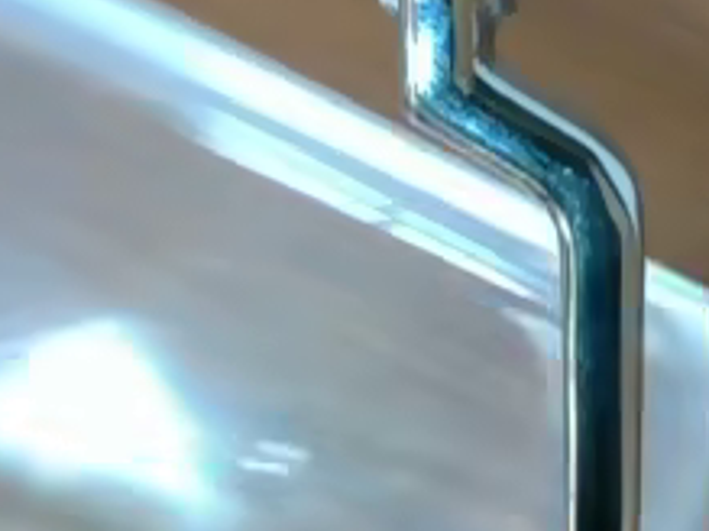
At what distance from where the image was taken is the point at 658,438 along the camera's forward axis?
0.31m

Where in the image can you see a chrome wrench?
(597, 276)

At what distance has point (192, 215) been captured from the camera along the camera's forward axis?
1.076 feet

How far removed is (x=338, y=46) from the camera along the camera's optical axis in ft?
1.07

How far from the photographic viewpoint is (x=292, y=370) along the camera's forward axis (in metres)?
0.32

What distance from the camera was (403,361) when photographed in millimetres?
321

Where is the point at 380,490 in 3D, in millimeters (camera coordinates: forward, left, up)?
(320, -8, -68)

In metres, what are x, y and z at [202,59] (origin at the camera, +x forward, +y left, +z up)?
(0.330, 0.041, 0.059)

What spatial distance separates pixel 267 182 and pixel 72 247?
0.06m

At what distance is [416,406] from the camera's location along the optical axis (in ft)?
1.05

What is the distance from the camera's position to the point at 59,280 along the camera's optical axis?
331mm

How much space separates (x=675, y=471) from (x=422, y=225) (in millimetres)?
109

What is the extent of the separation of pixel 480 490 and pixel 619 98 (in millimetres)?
127

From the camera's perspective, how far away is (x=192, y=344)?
0.33m

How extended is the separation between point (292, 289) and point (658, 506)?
0.13m
